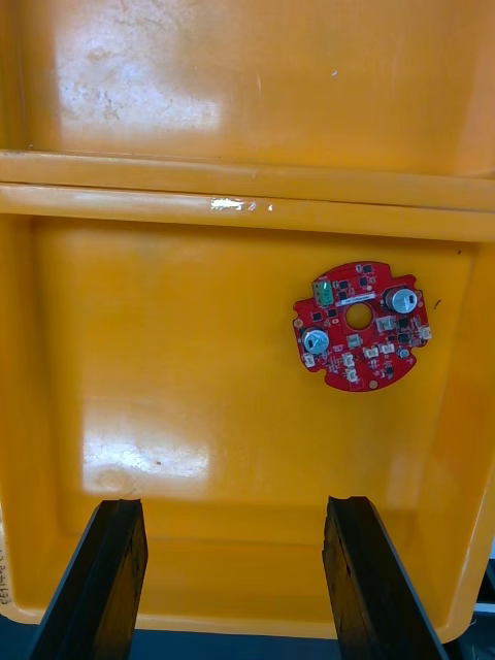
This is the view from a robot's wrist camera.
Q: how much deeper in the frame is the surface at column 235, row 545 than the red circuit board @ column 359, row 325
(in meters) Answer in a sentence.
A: The distance from the camera to the surface at column 235, row 545 exceeds that to the red circuit board @ column 359, row 325 by 0.064 m.
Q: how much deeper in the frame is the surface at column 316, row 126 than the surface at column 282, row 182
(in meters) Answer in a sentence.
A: The distance from the camera to the surface at column 316, row 126 exceeds that to the surface at column 282, row 182 by 0.052 m.
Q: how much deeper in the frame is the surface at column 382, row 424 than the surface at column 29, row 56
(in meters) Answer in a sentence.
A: The distance from the camera to the surface at column 382, row 424 exceeds that to the surface at column 29, row 56 by 0.069 m.
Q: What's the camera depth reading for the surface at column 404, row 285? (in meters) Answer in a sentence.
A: From the lens, the surface at column 404, row 285 is about 0.275 m away.
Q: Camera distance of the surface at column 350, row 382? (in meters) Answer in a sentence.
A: The range from the camera to the surface at column 350, row 382 is 0.286 m.
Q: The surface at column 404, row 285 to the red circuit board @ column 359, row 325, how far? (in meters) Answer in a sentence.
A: A string stretched from the surface at column 404, row 285 to the red circuit board @ column 359, row 325 would measure 0.041 m.
